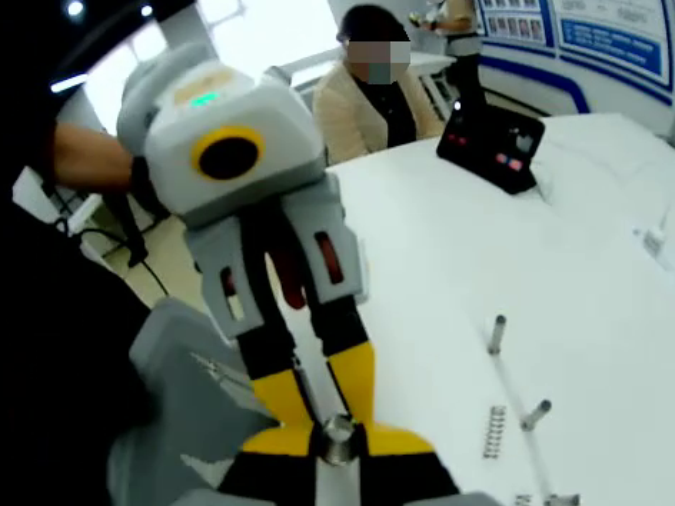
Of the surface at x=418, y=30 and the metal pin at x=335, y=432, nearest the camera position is the metal pin at x=335, y=432.
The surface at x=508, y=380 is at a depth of 24.7cm.
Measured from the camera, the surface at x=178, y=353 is 27.1cm away.
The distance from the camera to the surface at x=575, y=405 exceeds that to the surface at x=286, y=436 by 11.3cm.
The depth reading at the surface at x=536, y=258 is 34.3cm.
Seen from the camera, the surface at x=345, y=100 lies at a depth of 85.7cm.
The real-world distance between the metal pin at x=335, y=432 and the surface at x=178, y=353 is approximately 24.2cm.
